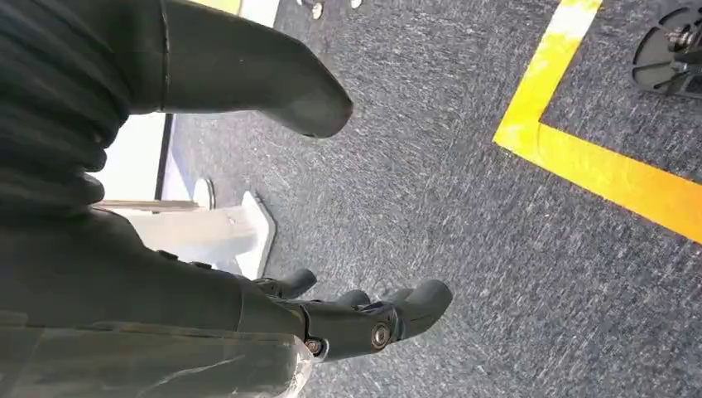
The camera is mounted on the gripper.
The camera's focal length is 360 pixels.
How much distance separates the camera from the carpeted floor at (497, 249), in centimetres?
57.7 cm
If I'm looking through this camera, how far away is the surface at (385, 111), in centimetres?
78.4 cm
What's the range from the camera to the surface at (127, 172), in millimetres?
2275 mm
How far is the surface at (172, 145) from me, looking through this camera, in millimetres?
2329 mm
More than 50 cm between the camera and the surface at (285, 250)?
yes
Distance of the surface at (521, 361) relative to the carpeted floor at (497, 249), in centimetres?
17.0 cm
